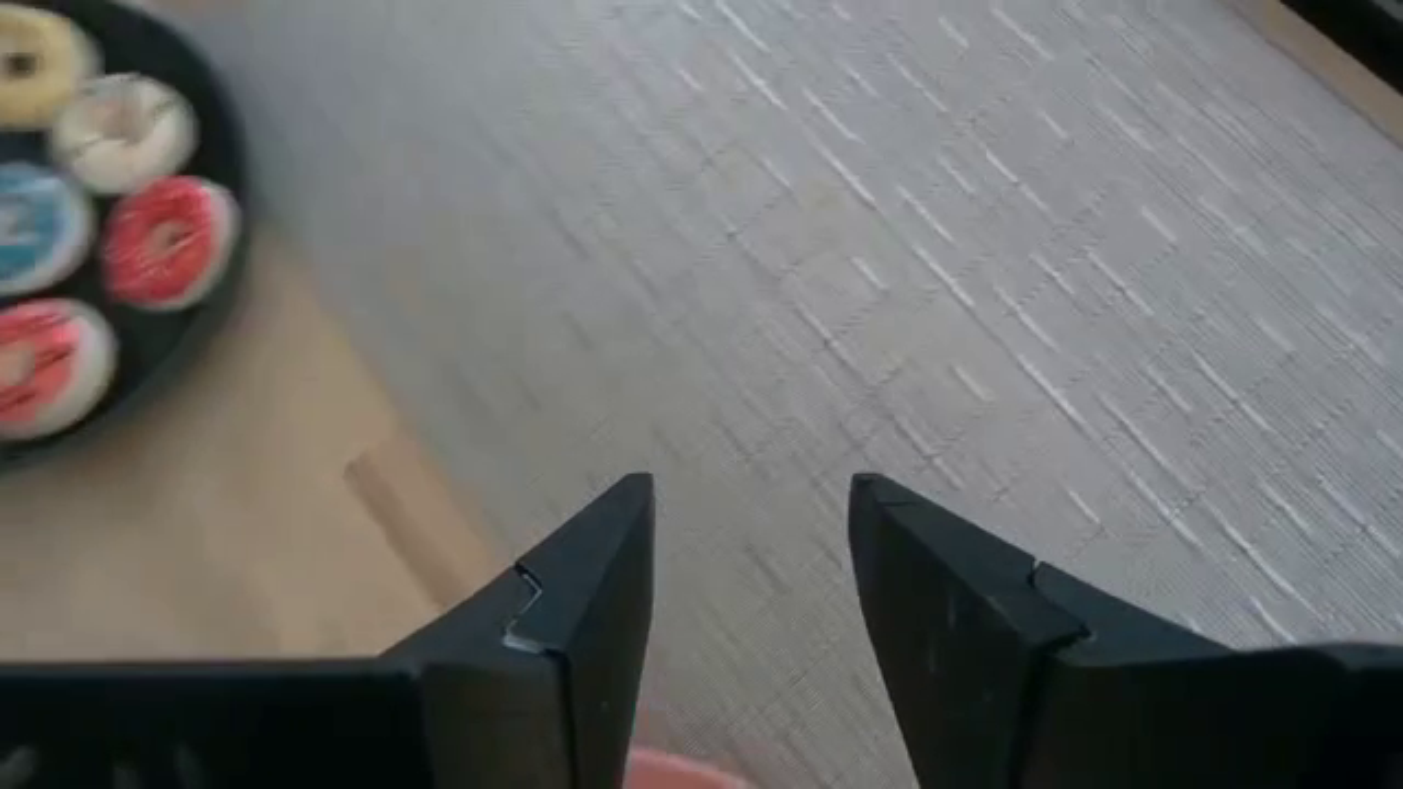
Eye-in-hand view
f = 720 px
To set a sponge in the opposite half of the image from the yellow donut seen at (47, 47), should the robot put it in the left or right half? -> right
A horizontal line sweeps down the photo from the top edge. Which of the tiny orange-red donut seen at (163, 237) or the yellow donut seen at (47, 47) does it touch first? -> the yellow donut
